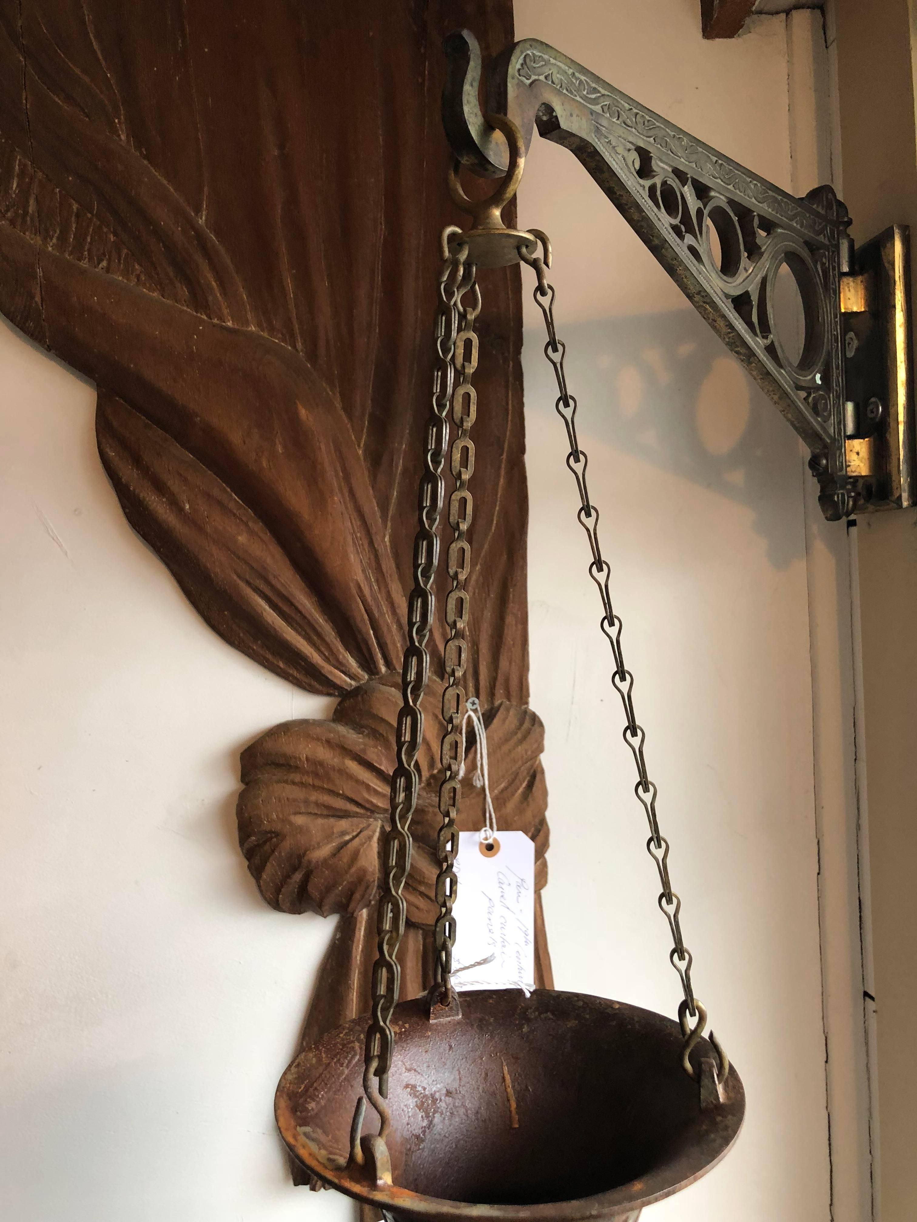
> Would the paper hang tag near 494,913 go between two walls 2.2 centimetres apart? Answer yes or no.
no
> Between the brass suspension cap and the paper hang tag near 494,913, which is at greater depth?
the paper hang tag
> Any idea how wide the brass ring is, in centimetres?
2.8 centimetres
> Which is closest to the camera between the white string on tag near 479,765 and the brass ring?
the brass ring
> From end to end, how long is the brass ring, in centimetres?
4.5 centimetres
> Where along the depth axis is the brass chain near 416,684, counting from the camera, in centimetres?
50.6 centimetres
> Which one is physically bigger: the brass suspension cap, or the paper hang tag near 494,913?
the paper hang tag
